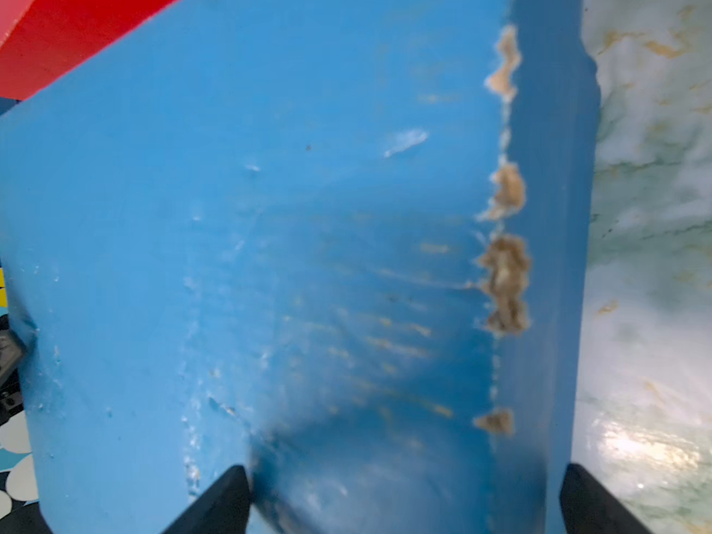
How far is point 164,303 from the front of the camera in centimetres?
11.3

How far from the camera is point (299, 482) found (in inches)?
3.17

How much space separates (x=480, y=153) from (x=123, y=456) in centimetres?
16.9

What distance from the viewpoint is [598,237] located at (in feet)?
0.45

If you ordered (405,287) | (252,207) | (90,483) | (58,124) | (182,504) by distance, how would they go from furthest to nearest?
1. (90,483)
2. (58,124)
3. (182,504)
4. (252,207)
5. (405,287)

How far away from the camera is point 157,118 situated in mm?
105

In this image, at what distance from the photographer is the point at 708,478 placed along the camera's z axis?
0.12 m

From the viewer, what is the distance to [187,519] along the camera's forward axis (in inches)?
3.26

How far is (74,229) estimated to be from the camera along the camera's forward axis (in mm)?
155

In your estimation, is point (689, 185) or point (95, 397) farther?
point (95, 397)

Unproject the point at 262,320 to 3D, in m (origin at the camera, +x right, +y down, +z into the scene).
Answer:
(-0.020, 0.011, 0.084)

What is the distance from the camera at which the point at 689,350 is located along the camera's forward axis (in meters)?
0.12

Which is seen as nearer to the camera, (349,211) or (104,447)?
(349,211)

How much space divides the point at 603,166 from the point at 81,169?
19.4 cm

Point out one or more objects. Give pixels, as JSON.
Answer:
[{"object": "red shoebox", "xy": [78, 12]}]

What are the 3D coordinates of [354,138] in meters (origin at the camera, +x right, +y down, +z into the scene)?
(0.000, -0.020, 0.063)

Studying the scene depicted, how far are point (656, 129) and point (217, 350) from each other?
0.527 ft
